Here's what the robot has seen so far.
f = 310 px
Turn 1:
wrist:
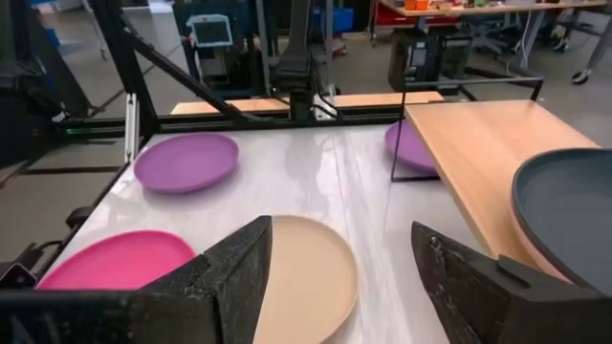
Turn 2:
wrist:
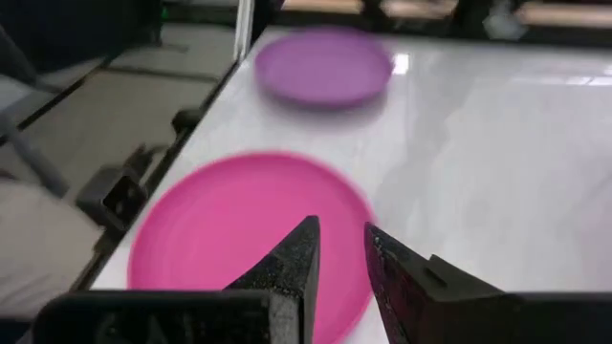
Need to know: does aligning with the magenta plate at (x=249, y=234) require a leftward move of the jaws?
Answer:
yes
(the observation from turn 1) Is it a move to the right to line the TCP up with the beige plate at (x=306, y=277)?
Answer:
no
